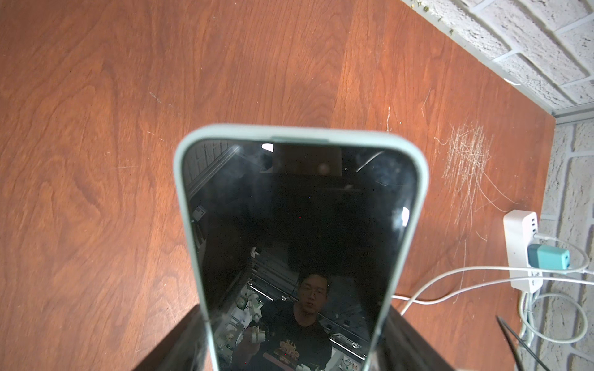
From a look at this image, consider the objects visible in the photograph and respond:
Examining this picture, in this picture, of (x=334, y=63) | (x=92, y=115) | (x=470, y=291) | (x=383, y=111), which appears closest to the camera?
(x=92, y=115)

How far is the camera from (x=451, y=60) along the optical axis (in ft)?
1.216

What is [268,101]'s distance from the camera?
0.846ft

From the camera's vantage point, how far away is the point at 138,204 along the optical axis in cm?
21.7

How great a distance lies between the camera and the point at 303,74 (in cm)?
27.3

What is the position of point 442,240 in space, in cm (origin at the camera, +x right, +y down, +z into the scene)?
(27.1, 8.8, 37.7)

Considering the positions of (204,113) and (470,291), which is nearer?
(204,113)

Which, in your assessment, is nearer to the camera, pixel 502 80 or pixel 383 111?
pixel 383 111

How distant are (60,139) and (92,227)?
0.270 feet

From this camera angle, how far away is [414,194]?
0.063 meters

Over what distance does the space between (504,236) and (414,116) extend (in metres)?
0.340

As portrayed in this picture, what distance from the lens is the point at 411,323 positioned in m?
0.358

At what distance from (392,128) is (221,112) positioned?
257 millimetres

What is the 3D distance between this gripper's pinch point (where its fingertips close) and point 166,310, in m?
0.207

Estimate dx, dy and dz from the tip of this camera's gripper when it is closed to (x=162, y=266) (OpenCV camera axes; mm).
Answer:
(-143, 28, 131)

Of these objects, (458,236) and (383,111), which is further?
(458,236)

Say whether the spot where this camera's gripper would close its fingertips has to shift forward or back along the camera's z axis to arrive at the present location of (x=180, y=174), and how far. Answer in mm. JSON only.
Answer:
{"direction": "back", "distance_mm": 31}

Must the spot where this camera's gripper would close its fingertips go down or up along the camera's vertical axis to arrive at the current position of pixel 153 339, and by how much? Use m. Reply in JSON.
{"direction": "down", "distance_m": 0.103}

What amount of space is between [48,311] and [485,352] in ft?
2.334

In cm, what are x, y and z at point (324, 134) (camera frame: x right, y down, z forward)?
(0.9, -1.5, 6.0)

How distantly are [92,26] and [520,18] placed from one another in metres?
0.610

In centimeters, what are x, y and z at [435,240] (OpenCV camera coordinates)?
(25.4, 8.7, 37.1)

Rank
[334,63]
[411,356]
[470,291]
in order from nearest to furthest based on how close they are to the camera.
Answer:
[411,356] → [334,63] → [470,291]

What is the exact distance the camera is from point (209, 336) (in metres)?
0.089

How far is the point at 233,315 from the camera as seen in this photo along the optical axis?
0.086 m

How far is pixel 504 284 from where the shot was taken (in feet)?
1.472

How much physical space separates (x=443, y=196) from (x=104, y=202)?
1.606 ft
